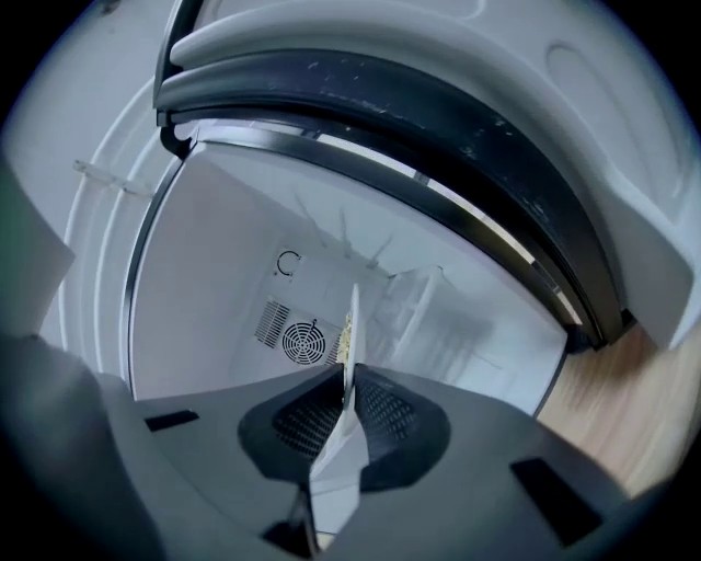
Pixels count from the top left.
I'd like the distance from the camera to the round vent grille seen at x=302, y=343.
Answer: 28.5 centimeters
Tell me how far it is between the spot at x=276, y=184 and the round vent grille seen at x=302, y=343.
Answer: 25.5 centimeters
What is the distance between the camera and the spot at x=493, y=296?
Answer: 11.8 centimeters
What is the depth value of the spot at x=276, y=184?
Answer: 11.2 centimeters
Any idea how far the spot at x=404, y=248 is from the spot at x=367, y=292?
Answer: 17.1 centimeters
please estimate depth for the spot at x=362, y=160
Answer: 8.7 centimeters
What distance separates the spot at x=367, y=292 from the camera?
Answer: 29.1 centimeters
how far apart the spot at x=493, y=296 and the spot at x=362, y=160
Answer: 15.0 centimeters
